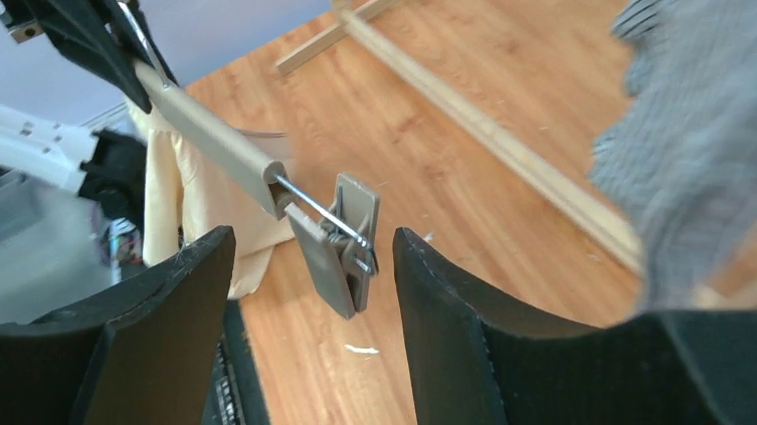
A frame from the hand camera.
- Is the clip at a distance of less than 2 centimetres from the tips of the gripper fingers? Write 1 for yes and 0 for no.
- 1
